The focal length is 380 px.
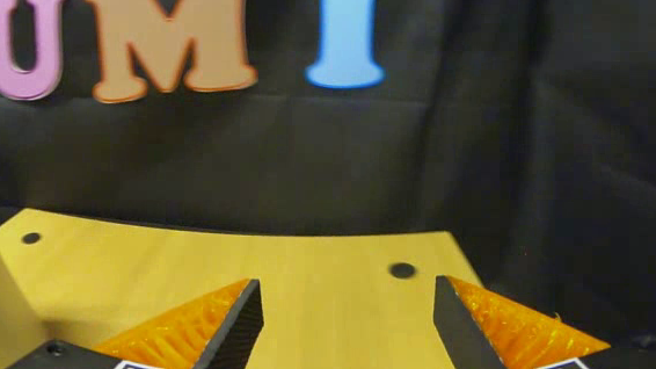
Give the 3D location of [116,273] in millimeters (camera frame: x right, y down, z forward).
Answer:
(-426, 212, 667)

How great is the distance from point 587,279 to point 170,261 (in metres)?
1.04

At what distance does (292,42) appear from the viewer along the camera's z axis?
76.9 centimetres

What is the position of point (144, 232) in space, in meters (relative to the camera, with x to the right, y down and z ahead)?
(-0.440, 0.138, 0.836)

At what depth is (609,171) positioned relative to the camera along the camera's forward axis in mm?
749

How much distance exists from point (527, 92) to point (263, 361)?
1000 mm

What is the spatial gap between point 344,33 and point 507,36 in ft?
1.48

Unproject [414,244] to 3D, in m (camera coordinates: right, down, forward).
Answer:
(0.205, 0.162, 0.884)

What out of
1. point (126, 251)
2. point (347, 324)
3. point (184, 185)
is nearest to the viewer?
point (347, 324)

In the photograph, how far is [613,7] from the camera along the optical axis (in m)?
0.62

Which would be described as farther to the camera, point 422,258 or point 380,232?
point 380,232

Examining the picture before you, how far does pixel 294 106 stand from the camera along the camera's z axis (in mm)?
832

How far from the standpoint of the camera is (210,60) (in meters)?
0.75

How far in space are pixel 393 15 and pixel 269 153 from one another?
1.521 feet

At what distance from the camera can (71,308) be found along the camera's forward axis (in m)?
0.54

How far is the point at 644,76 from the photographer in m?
0.59

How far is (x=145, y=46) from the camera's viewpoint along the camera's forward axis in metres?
0.70

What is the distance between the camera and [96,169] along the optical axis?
32.14 inches

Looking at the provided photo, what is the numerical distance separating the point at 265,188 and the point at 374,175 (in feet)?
0.89

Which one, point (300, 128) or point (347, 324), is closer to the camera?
point (347, 324)

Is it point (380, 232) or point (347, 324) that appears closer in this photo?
point (347, 324)

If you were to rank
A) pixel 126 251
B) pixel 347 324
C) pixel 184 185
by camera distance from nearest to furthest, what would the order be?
pixel 347 324
pixel 126 251
pixel 184 185

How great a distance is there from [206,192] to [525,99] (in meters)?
0.91
